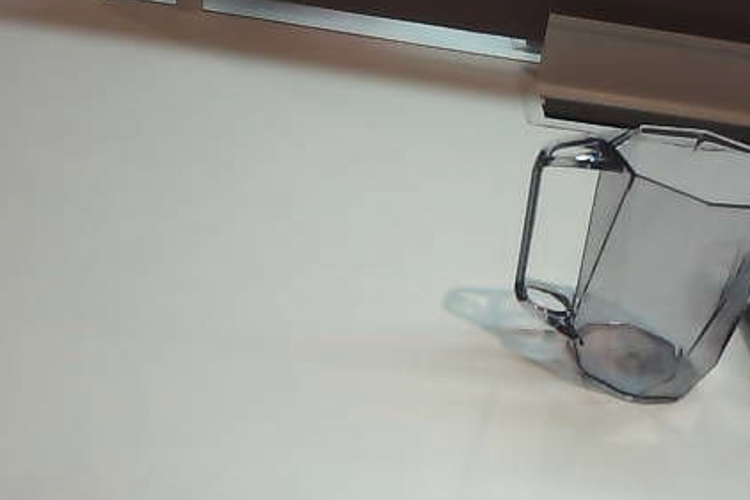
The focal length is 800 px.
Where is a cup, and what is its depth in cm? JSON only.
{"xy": [663, 262], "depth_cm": 32.1}
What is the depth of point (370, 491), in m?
0.302
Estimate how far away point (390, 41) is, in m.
0.749
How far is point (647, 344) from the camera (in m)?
0.349
